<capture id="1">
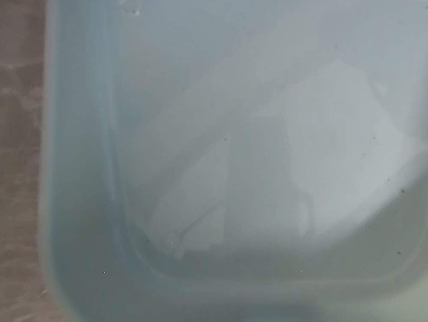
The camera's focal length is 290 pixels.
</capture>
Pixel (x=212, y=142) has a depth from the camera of 106 millimetres.
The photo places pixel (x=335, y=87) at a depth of 95 millimetres.
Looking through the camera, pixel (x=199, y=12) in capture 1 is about 99 millimetres away.
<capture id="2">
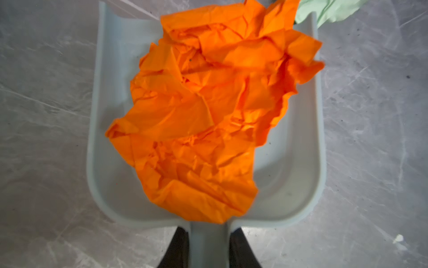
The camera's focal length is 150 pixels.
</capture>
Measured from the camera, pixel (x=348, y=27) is 171 millimetres away.
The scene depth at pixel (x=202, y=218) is 65 millimetres.
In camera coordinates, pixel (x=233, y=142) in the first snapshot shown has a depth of 105 millimetres.
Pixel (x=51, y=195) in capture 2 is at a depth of 133 millimetres.
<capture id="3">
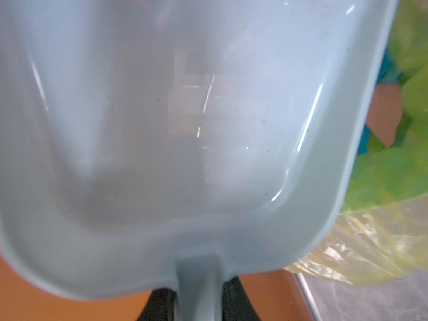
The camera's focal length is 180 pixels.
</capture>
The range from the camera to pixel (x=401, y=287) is 336 millimetres.
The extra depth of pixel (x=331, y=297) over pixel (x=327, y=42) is 349 millimetres.
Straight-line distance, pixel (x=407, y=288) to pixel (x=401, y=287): 7 millimetres.
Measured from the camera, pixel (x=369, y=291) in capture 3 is 369 millimetres away.
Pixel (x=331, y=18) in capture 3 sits 70 millimetres from the camera.
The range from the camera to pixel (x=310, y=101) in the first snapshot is 98 millimetres.
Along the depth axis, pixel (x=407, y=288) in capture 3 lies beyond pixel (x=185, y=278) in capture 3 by 268 millimetres.
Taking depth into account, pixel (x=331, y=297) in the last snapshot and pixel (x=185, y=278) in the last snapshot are 507 millimetres apart.
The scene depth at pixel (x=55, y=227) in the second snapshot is 132 millimetres.
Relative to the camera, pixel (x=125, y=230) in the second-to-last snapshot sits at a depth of 137 millimetres.
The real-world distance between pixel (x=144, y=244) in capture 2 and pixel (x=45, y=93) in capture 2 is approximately 158 millimetres.
